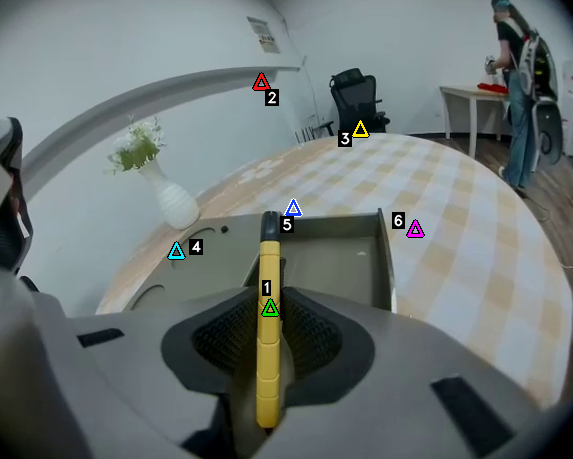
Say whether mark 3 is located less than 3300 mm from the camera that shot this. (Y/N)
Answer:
Y
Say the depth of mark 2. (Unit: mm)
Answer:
1378 mm
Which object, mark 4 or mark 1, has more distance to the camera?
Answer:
mark 4
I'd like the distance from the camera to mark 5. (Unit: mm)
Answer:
281 mm
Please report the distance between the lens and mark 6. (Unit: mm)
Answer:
154 mm
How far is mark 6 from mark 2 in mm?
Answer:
2179 mm
